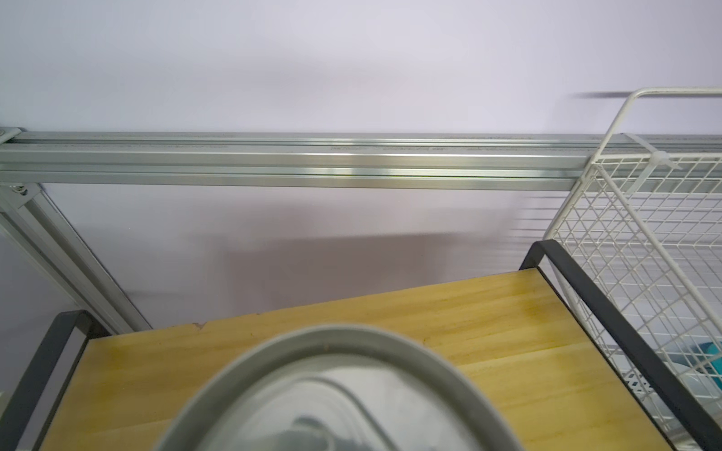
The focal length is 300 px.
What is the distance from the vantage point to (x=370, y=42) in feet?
0.68

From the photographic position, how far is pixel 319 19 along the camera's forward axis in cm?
19.8

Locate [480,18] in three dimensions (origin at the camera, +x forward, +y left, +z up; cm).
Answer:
(19.7, -7.4, 12.1)

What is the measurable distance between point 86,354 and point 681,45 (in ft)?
1.33

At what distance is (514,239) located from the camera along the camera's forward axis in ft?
1.05

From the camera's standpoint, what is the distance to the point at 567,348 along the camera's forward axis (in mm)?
174

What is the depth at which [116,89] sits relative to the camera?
0.23m

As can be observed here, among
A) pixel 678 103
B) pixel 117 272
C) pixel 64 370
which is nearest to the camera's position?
pixel 64 370

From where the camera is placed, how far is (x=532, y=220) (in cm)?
30.0

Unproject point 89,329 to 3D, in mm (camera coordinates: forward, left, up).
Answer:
(173, 164, -59)

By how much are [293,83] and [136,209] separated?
20.9cm

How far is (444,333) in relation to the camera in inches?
7.11

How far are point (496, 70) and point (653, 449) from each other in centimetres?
20.9

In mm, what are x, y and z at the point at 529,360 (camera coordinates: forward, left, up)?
(169, -90, -68)

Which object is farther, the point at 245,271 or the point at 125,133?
the point at 245,271

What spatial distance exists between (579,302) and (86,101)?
37.6cm

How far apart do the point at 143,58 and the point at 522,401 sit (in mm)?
311

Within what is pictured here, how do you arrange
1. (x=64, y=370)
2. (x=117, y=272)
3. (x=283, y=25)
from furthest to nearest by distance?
1. (x=117, y=272)
2. (x=283, y=25)
3. (x=64, y=370)

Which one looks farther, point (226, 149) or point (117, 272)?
point (117, 272)

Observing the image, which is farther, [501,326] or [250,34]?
[250,34]

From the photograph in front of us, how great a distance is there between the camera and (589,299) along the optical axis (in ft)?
0.54

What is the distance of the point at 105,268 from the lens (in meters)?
0.36

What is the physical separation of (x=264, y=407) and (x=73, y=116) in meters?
0.29
